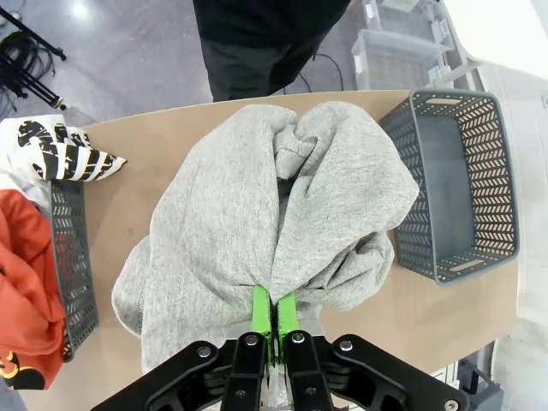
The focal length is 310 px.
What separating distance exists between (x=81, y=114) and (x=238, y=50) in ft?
3.620

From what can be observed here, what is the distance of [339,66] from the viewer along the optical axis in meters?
1.461

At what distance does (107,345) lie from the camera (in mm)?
447

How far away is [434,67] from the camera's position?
4.941 ft

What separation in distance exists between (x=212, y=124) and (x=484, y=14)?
2.697ft

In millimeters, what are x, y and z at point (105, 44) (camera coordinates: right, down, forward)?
(-862, -835, 1278)

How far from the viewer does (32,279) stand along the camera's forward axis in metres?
0.278

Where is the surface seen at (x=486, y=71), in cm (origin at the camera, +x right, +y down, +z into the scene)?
(136.0, -85.6, 150.2)

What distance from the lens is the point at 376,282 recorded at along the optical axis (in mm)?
151

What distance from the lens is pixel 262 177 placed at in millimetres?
160

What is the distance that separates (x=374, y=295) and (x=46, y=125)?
0.597 meters

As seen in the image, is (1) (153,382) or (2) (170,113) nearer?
(1) (153,382)

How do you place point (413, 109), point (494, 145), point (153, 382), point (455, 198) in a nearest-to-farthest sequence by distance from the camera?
point (153, 382)
point (413, 109)
point (494, 145)
point (455, 198)

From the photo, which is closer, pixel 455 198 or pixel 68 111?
pixel 455 198

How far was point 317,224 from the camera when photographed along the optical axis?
0.467ft

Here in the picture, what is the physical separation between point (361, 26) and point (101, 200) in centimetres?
164.3

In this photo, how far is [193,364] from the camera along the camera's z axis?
8.9 centimetres

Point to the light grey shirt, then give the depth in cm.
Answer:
(258,206), 15.3 cm
